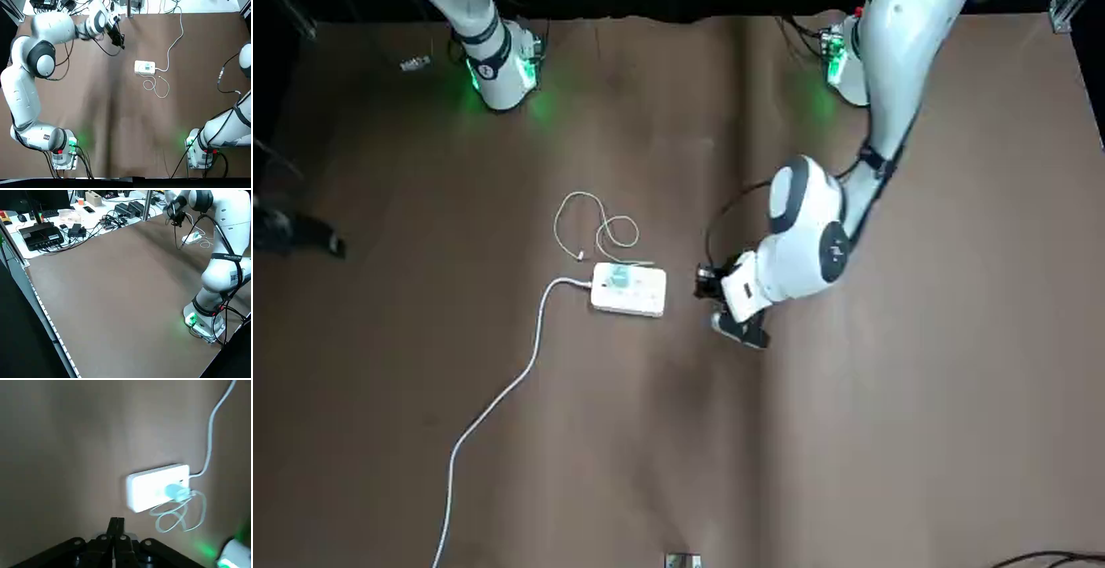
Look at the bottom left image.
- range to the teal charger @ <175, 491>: 359 millimeters
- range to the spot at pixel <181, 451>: 428 millimeters
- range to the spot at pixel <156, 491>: 364 millimeters
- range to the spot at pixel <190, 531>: 529 millimeters
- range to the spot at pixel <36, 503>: 261 millimeters
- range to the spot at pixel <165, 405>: 369 millimeters
